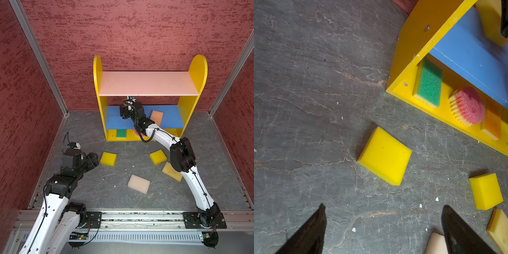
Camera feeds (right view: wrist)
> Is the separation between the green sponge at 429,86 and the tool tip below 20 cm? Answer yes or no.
no
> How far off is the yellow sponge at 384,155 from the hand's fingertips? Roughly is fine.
The fingertips are 18 cm from the yellow sponge at 384,155.
